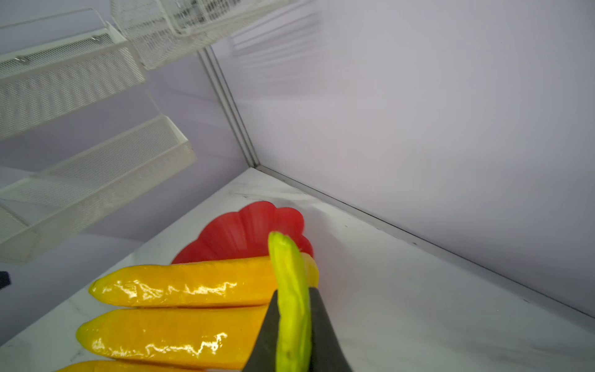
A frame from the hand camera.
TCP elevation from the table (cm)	20.4
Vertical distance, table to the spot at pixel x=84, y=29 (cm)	40.6
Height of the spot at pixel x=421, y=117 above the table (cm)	17.0
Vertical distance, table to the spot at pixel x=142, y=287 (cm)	17.8
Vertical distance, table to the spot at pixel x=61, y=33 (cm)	40.7
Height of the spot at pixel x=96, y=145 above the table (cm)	23.1
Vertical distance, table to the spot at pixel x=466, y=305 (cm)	0.0
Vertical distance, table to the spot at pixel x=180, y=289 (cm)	17.1
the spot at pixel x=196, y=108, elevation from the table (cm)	20.6
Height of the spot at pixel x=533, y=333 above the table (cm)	0.0
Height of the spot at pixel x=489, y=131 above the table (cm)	16.1
